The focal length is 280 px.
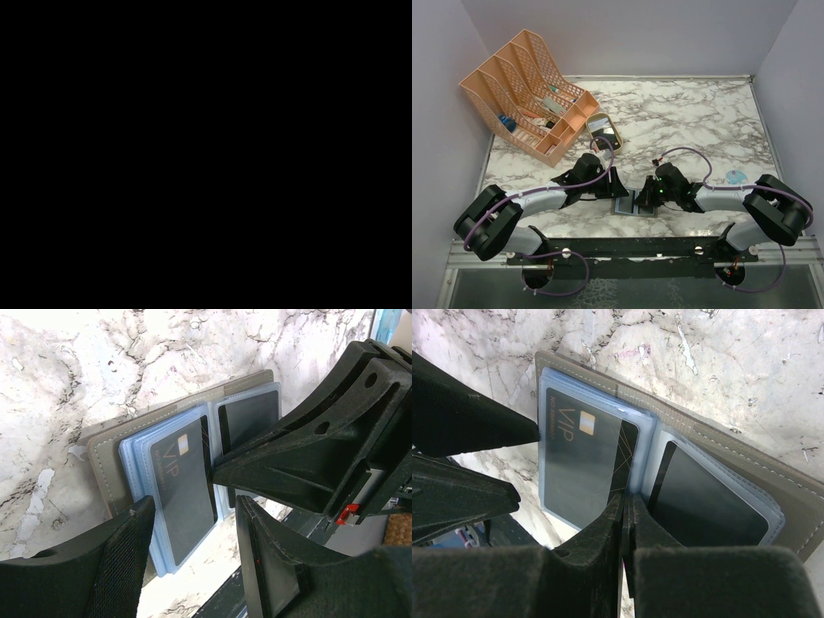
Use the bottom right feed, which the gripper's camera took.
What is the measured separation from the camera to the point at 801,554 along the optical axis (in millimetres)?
97

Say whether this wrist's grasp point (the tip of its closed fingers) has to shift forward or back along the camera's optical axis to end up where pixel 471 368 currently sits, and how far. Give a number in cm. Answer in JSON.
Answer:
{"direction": "forward", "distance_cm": 10.8}

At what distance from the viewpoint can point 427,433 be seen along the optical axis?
0.531ft

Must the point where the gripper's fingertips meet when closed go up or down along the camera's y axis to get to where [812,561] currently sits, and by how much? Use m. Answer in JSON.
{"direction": "down", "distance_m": 0.017}

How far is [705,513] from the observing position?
4.62 inches

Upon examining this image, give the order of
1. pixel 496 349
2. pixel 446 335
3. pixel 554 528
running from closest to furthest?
pixel 496 349 → pixel 554 528 → pixel 446 335

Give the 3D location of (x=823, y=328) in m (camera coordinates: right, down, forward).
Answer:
(0.059, -0.039, 0.075)

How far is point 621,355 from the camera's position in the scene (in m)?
0.131

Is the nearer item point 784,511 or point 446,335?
point 784,511

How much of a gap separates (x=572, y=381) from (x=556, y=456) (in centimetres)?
4.4

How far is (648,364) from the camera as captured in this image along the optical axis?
122 millimetres

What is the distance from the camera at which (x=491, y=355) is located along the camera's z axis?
0.223 m

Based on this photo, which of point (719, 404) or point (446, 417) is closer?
point (719, 404)

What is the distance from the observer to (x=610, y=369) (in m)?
0.139

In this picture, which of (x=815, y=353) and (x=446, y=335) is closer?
(x=815, y=353)

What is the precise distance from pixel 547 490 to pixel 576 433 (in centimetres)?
5.3

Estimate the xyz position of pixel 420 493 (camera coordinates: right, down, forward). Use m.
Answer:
(-0.078, 0.012, 0.116)

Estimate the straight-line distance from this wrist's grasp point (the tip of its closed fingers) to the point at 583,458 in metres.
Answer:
0.032

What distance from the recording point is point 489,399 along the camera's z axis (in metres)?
0.155

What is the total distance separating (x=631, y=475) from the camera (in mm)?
138

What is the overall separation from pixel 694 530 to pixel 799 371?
75 mm

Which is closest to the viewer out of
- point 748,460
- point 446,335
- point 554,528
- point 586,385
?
point 748,460

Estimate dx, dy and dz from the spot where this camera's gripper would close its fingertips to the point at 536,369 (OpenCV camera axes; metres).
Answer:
(-0.058, -0.080, 0.035)

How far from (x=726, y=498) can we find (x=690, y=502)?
1.7 cm

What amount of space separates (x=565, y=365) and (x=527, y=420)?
0.038m

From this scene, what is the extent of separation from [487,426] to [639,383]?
0.089m

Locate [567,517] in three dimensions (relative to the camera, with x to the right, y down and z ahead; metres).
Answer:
(-0.032, 0.035, 0.181)
